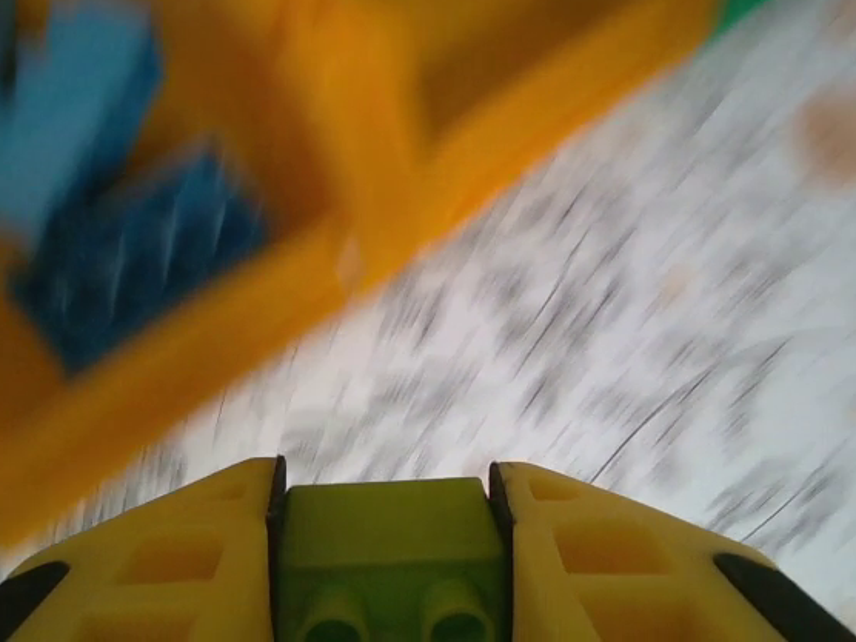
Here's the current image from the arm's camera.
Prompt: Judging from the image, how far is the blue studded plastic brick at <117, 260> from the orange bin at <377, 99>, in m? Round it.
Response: 0.08

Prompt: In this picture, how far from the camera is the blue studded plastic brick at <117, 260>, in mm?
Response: 153

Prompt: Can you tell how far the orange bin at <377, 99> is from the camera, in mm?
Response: 121

